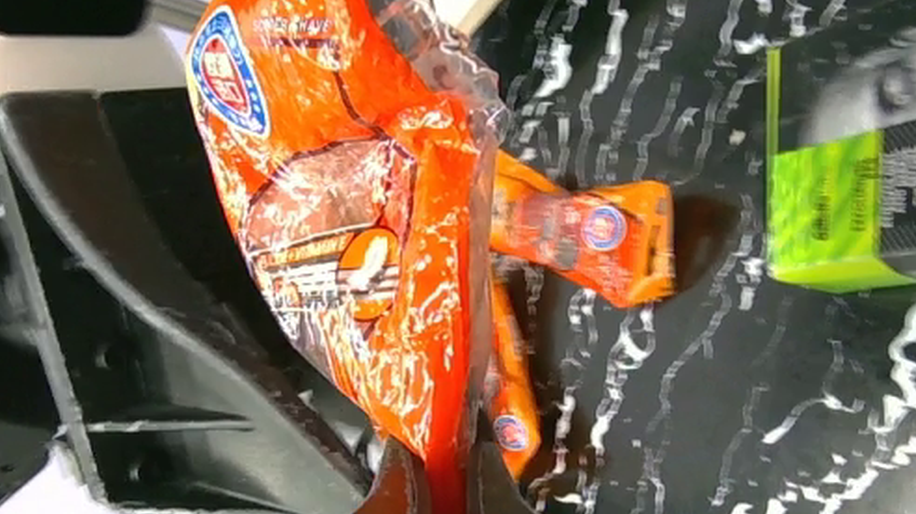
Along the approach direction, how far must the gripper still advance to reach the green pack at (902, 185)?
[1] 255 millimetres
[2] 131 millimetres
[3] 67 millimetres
2
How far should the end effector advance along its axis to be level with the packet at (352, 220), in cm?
2.1 centimetres
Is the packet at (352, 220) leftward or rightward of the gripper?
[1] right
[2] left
2
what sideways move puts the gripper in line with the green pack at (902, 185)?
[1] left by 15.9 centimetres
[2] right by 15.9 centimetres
2
